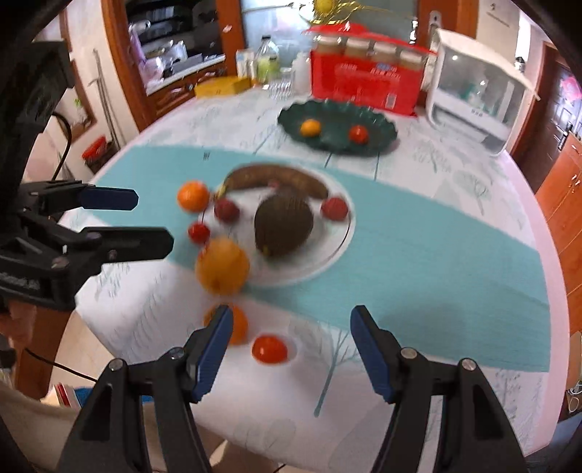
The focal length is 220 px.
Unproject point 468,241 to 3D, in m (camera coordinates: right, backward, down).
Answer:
(0.251, -0.244, -0.012)

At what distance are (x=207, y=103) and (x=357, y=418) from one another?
80.9 centimetres

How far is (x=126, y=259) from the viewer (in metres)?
0.09

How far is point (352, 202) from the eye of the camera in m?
0.28

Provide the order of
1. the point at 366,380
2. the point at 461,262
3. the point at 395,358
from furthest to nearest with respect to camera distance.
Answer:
the point at 461,262
the point at 366,380
the point at 395,358

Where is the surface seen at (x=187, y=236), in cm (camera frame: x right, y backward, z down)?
(-13.4, -26.5, -1.8)

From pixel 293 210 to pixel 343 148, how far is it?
199 millimetres

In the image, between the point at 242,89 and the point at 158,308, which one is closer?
the point at 158,308

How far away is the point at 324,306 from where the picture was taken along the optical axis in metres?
0.21

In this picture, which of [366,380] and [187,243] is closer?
[366,380]

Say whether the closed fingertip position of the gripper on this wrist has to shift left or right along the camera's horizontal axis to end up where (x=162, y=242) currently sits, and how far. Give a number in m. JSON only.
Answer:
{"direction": "left", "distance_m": 0.070}

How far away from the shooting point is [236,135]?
15.87 inches

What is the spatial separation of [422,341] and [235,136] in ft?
1.51

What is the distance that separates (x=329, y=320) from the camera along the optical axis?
20.3cm

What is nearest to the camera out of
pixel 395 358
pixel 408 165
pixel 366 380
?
pixel 395 358

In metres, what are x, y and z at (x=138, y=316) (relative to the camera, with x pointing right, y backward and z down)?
(-0.178, -0.206, 0.077)

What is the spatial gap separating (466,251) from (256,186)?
1.005ft

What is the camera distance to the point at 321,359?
0.18 m

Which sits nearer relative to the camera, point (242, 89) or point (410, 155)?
point (410, 155)

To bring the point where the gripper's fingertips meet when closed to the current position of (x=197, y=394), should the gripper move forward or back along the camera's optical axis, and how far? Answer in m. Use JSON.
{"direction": "back", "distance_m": 0.068}

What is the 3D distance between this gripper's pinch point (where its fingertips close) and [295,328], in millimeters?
81

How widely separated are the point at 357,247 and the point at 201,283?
171 millimetres

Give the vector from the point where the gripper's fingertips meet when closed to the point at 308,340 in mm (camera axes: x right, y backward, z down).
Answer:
(14, -65, 47)

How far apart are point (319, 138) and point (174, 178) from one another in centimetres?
26.8

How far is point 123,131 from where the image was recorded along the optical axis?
108.9 centimetres

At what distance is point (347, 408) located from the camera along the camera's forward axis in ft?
0.51

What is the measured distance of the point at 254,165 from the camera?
28.5 centimetres
